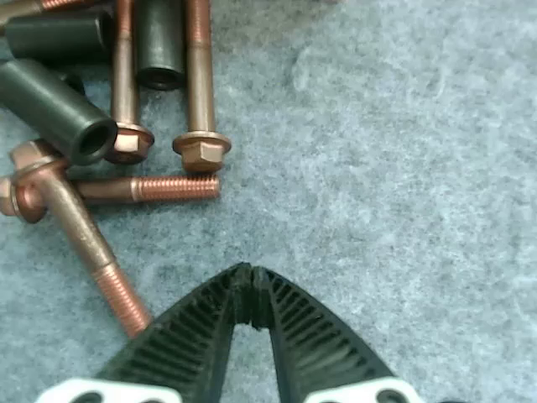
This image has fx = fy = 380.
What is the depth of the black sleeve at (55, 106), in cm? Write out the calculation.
True size ≈ 1.7 cm
Opposite edges: (36, 130), (72, 87)
Apparent size = √((72 − 36)² + (130 − 87)²) = 56 px
Distance from the camera = focal length × true size ÷ apparent size = 380 × 1.7 ÷ 56 = 11.5 cm
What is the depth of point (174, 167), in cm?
14.3
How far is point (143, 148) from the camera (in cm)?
13.5
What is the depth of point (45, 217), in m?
0.140
